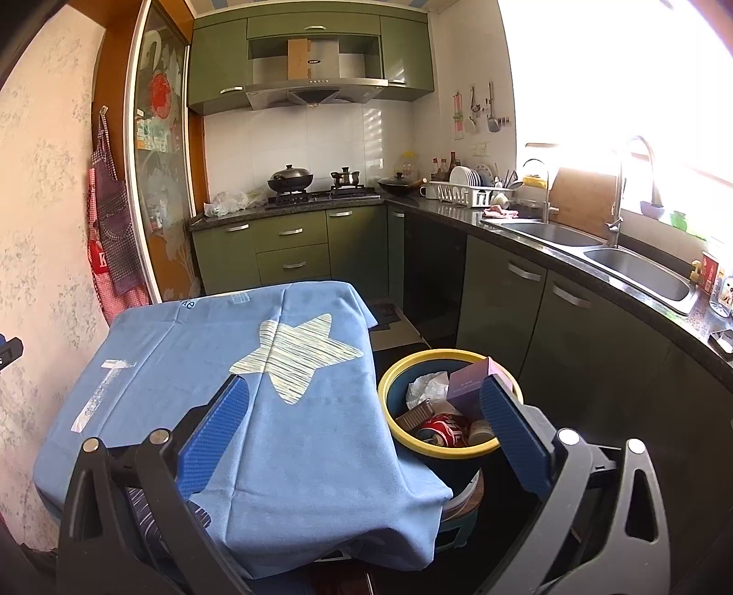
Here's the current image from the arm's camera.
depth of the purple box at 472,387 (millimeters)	375
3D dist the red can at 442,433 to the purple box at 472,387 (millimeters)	80
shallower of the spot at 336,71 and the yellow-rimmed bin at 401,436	yellow-rimmed bin at 401,436
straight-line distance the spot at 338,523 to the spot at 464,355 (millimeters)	377
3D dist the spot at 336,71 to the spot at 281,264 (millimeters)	1428
